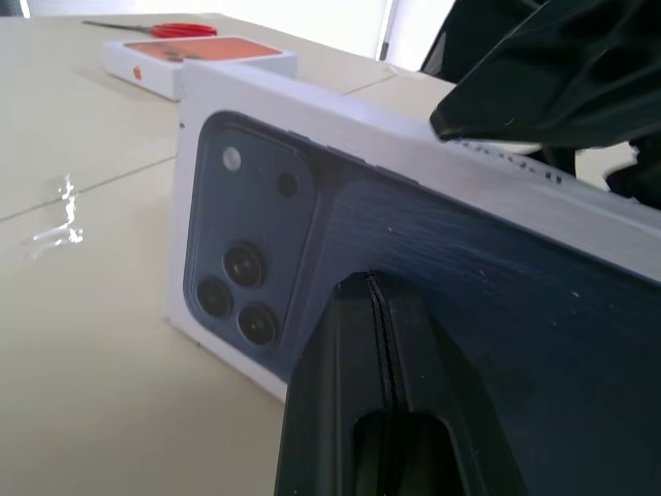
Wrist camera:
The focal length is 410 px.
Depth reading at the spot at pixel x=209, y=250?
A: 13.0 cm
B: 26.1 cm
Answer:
A: 13.0 cm
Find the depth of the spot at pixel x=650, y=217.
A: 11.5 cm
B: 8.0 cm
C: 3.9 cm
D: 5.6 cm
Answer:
B: 8.0 cm
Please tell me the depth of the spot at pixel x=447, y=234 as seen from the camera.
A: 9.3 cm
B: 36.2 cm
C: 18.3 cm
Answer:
A: 9.3 cm
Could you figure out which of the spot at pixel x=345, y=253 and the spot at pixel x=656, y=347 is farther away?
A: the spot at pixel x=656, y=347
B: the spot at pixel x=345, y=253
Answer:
B: the spot at pixel x=345, y=253
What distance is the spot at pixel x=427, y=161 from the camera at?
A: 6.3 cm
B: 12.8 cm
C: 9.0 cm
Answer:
C: 9.0 cm
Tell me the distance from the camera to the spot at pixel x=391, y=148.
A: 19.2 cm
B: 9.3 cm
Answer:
B: 9.3 cm
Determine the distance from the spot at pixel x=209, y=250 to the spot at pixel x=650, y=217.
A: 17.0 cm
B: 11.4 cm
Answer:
B: 11.4 cm
